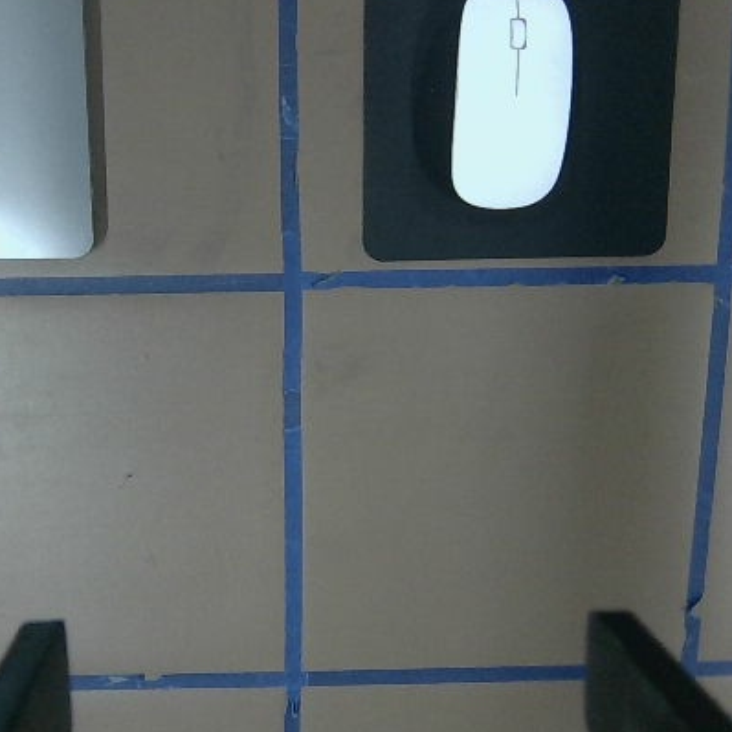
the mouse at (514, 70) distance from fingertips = 34 cm
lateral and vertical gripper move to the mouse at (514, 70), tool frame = right 11 cm / up 16 cm
